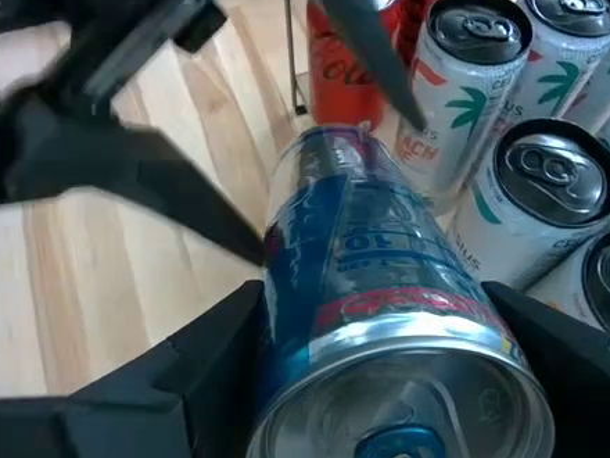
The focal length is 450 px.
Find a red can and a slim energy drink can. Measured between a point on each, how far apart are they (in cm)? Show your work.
Red can: pixel (347, 93), depth ≈ 33.0 cm
Slim energy drink can: pixel (541, 201), depth ≈ 18.0 cm
Difference in the image plane ≈ 11.6 cm
Depth difference = 33.0 - 18.0 = 15.0 cm
Distance = sqrt(difference in the image plane^2 + depth difference^2) = sqrt(11.6^2 + 15.0^2) = 19.0 cm
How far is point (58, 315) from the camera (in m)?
0.352
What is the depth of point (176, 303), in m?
0.361
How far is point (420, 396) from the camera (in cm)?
7.4
